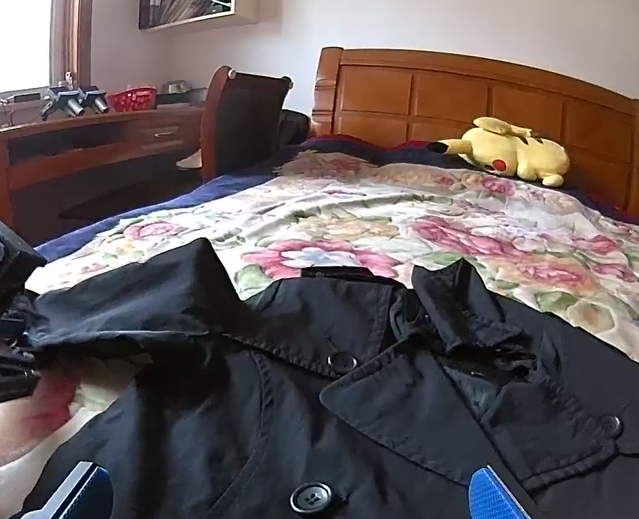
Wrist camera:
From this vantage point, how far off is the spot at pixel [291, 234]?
70 centimetres.
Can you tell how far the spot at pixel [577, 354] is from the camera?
33 centimetres.
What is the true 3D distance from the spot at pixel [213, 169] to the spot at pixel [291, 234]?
59 centimetres.
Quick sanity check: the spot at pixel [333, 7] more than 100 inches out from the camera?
No.
